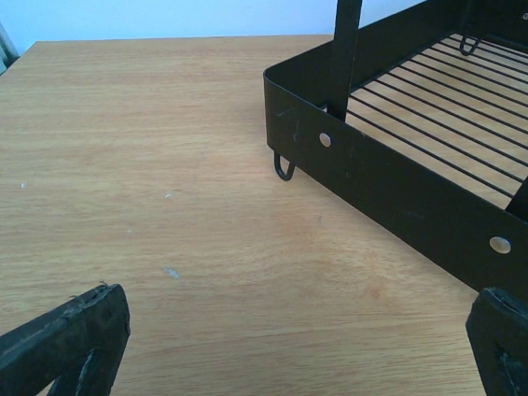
<question>Sideways adjustment for the dish rack near (444, 116)? Tell me briefly.</question>
<answer>4.8 inches right, more or less.</answer>
<question>Range to the dish rack near (444, 116)? Tell me briefly.</question>
<answer>Maybe 12.2 inches.</answer>
